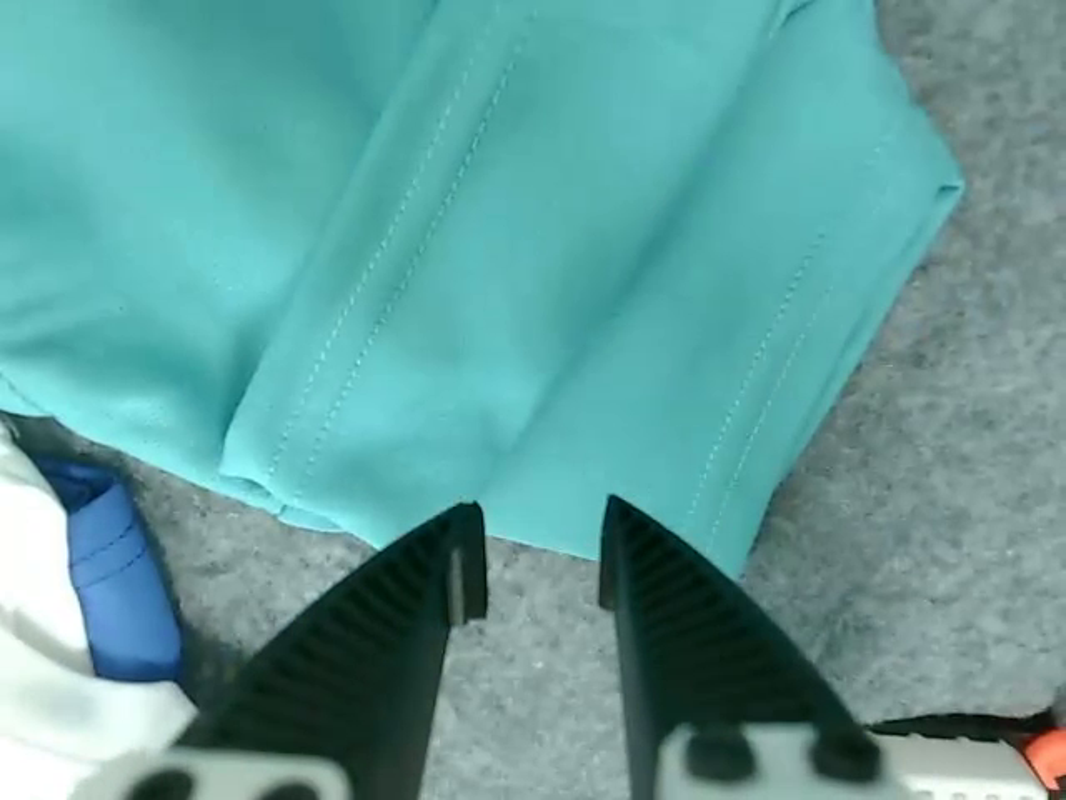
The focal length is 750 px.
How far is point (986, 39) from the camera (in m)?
0.141
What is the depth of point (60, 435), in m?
0.168
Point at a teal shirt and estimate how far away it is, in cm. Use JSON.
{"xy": [500, 252], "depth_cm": 15.5}
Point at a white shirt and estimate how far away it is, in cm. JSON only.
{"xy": [50, 699], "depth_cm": 17.4}
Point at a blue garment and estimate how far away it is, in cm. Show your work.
Location: (110, 559)
Opposite edges: (84, 462), (148, 683)
Size in pixels = √((148 - 84)² + (683 - 462)²) = 230 px
True size ≈ 5.7 cm
Depth = focal length × true size / size in pixels = 750 × 5.7 / 230 = 18.6 cm
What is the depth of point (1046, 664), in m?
0.220
